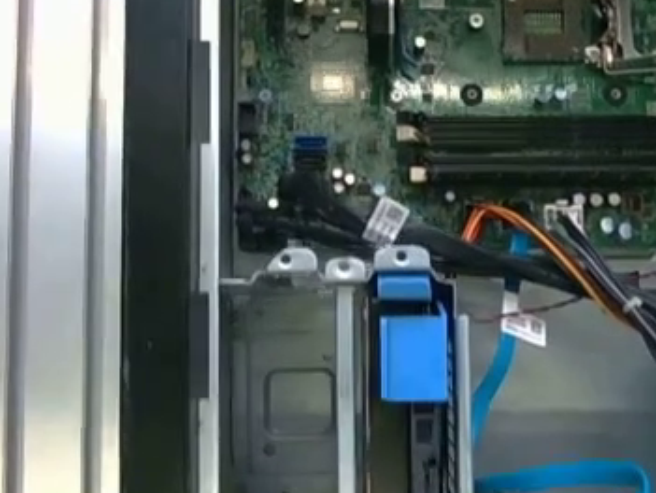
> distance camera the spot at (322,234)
~31.8 centimetres.
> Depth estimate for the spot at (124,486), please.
~21.3 centimetres.
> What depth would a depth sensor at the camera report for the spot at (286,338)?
~38.5 centimetres.
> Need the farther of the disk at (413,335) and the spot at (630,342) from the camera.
The spot at (630,342).
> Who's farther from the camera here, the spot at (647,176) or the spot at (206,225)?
The spot at (647,176).
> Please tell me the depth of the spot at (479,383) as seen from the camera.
~32.6 centimetres.
